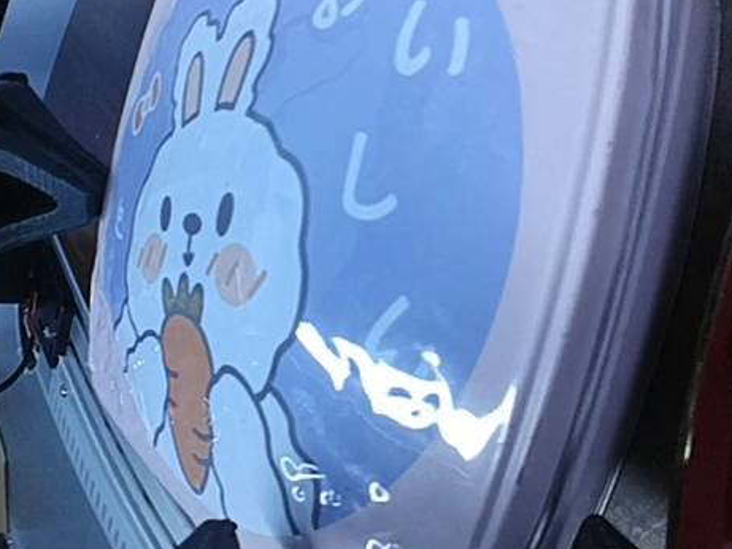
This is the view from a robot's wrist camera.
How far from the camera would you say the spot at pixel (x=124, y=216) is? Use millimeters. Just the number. 163
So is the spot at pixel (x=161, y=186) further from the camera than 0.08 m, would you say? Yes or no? Yes
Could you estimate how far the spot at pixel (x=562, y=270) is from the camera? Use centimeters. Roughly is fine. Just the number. 7
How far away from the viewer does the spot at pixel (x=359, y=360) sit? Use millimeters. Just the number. 90
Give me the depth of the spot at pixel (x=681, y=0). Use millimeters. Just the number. 64
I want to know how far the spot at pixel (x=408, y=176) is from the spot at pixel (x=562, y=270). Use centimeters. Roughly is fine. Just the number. 3
